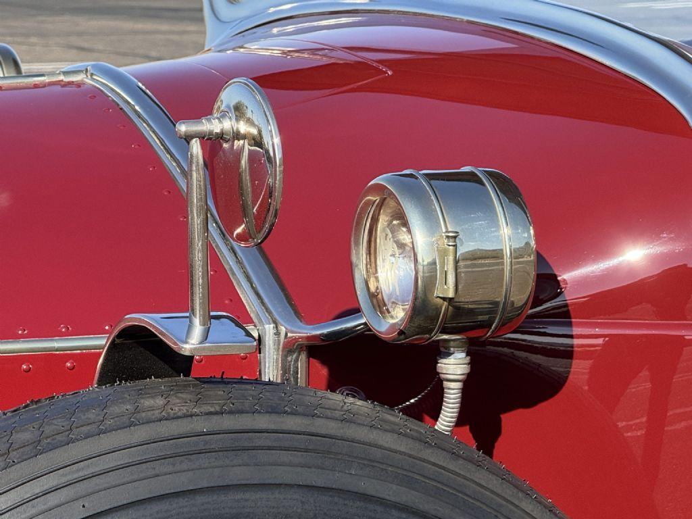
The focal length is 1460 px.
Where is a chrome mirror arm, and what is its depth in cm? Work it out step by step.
Location: (198, 246)
Edge pixels: (195, 138), (199, 343)
Size in pixels = √((199 - 195)² + (343 - 138)²) = 205 px
Physical size ≈ 16.1 cm
Depth = focal length · physical size / size in pixels = 1460 · 16.1 / 205 = 114.7 cm
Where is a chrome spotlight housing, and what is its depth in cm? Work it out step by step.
Location: (442, 255)
Edge pixels: (351, 259), (535, 251)
Size in pixels = √((535 - 351)² + (259 - 251)²) = 184 px
Physical size ≈ 14.4 cm
Depth = focal length · physical size / size in pixels = 1460 · 14.4 / 184 = 114.3 cm
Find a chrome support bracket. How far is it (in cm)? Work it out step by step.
Location: (179, 330)
Edge pixels: (117, 324), (255, 341)
Size in pixels = √((255 - 117)² + (341 - 324)²) = 139 px
Physical size ≈ 11.0 cm
Depth = focal length · physical size / size in pixels = 1460 · 11.0 / 139 = 115.5 cm
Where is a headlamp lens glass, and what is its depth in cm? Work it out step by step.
Location: (389, 260)
Edge pixels: (386, 198), (393, 321)
Size in pixels = √((393 - 386)² + (321 - 198)²) = 123 px
Physical size ≈ 10.0 cm
Depth = focal length · physical size / size in pixels = 1460 · 10.0 / 123 = 118.7 cm
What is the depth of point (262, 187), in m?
1.150
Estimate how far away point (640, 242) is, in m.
1.325
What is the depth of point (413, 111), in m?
1.461
